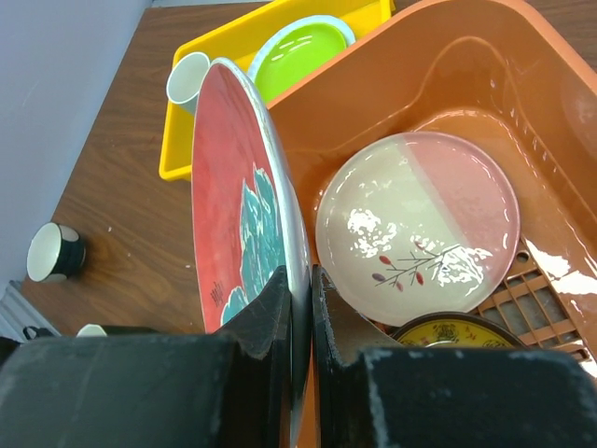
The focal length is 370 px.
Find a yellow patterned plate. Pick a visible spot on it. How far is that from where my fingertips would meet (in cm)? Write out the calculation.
Where the fingertips would meet: at (302, 274), depth: about 14.9 cm
Yellow patterned plate: at (438, 329), depth: about 34.3 cm
Ahead = object depth - fingertip depth = 34.3 - 14.9 = 19.4 cm
Right of the fingertips: about 12.6 cm
Down from the fingertips: about 7.5 cm
Straight-line distance = sqrt(ahead^2 + right^2 + down^2) = sqrt(19.4^2 + 12.6^2 + 7.5^2) = 24.3 cm
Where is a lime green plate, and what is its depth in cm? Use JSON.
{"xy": [308, 47], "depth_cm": 51.1}
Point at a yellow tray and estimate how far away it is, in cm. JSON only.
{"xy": [235, 41], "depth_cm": 59.1}
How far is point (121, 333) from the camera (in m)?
0.476
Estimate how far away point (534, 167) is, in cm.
35.1
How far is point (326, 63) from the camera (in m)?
0.319
